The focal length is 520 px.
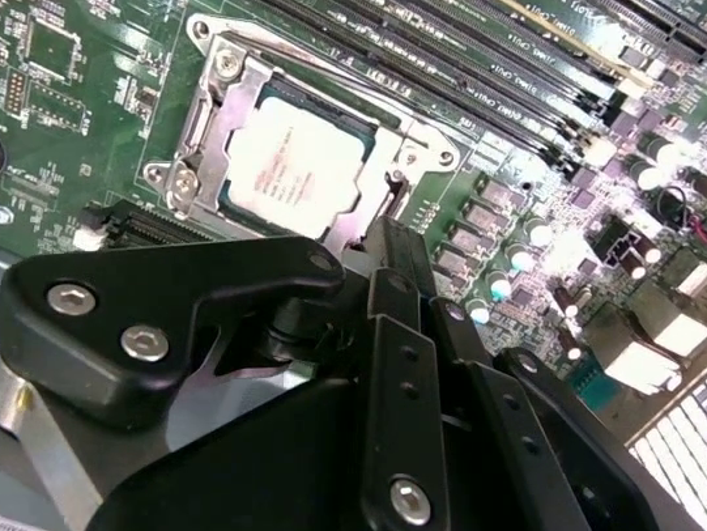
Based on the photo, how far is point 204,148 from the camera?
18.6cm

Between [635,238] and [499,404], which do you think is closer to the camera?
[499,404]

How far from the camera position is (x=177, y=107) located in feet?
0.61

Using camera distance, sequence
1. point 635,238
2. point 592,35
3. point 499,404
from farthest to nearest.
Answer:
point 635,238 → point 592,35 → point 499,404

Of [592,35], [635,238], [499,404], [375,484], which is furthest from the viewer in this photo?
[635,238]

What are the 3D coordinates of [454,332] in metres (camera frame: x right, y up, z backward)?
(0.022, -0.015, -0.114)

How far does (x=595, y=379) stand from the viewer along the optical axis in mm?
222

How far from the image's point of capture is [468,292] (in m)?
0.21

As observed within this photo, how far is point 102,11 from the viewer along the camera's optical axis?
6.80 inches

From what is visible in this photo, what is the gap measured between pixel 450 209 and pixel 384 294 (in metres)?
0.10

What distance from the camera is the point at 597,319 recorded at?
21.5cm

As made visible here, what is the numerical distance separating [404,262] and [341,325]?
0.04 metres

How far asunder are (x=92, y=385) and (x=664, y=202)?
19.2cm

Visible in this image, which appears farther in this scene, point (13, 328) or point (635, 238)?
point (635, 238)

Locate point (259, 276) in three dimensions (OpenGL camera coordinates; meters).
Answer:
(-0.017, -0.002, -0.096)

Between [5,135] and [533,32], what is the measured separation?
0.19m

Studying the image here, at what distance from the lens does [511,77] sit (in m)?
0.17

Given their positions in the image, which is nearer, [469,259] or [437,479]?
[437,479]

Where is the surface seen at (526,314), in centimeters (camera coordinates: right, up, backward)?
(7.3, -2.1, -21.8)

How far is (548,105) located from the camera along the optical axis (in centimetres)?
17.6

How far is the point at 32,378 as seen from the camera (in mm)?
69

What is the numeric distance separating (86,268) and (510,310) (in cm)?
17.7

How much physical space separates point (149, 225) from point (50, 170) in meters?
0.04
